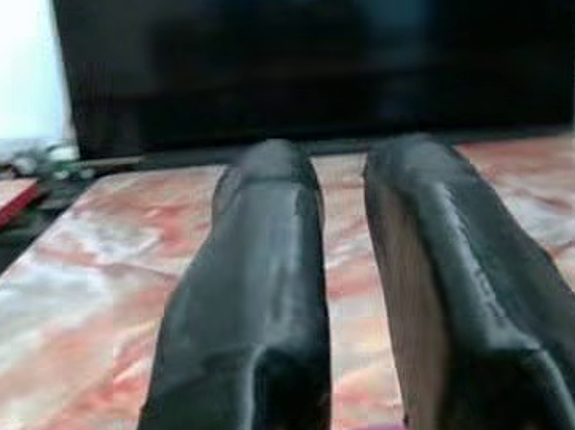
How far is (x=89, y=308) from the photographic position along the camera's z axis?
0.496m

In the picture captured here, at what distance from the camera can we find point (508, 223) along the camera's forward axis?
7.3cm

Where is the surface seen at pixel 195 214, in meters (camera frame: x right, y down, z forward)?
(-0.101, -0.001, 0.692)

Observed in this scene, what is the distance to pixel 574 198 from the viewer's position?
635 millimetres

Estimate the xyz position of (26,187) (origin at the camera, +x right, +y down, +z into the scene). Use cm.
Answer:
(-36.5, -3.9, 87.2)

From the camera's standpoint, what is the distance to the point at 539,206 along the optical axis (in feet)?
2.029

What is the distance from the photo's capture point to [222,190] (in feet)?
0.286

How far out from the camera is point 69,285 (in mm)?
540

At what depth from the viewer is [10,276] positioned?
568 millimetres

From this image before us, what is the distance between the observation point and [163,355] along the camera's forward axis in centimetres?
7.4

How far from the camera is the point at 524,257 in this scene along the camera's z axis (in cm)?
7.0
